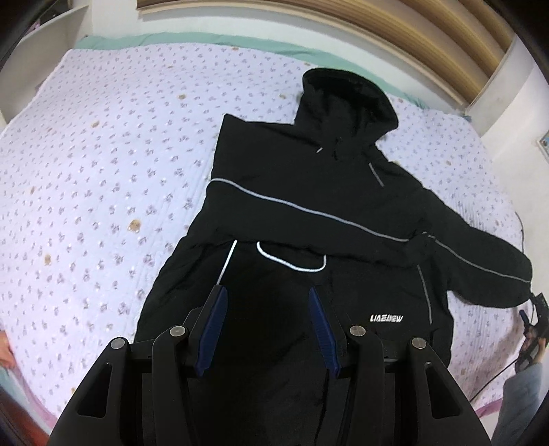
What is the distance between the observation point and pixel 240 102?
1.424 ft

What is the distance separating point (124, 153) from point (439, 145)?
0.888 m

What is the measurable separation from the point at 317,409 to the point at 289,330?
0.406ft

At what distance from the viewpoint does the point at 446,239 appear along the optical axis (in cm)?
37.2

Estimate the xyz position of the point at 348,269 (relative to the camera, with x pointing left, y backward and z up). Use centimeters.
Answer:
(-12.2, -31.5, -5.5)

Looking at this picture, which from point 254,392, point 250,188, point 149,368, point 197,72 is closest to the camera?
point 149,368

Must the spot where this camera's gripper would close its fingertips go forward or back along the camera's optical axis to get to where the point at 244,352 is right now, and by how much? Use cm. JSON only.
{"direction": "forward", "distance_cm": 9.8}

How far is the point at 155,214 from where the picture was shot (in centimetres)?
29.2

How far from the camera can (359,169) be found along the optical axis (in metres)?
0.402

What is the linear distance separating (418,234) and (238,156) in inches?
15.26

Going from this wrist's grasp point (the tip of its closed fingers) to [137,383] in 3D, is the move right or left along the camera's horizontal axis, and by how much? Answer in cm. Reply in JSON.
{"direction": "left", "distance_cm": 5.4}

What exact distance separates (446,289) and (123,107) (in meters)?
0.858

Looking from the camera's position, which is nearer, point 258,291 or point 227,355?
point 227,355

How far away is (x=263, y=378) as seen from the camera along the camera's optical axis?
0.217 metres

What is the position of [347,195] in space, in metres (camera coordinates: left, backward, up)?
(-0.144, -0.373, 0.072)

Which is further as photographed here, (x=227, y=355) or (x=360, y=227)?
(x=360, y=227)

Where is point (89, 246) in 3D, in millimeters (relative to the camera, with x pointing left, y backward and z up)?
(286, -241, -20)

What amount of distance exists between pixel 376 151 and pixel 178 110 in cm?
46.6

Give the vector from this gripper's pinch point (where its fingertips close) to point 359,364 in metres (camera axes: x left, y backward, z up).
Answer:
(-0.030, 0.073, -0.009)

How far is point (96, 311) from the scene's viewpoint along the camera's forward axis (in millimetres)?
210

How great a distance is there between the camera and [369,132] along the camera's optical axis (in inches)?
17.46

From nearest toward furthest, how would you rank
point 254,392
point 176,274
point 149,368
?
point 149,368
point 254,392
point 176,274

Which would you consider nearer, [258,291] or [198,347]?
[198,347]

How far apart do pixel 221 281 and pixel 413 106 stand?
32.58 inches

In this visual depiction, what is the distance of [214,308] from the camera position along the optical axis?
0.094 meters

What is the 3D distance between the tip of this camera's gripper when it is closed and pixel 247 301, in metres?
0.142

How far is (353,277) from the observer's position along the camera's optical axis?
0.311m
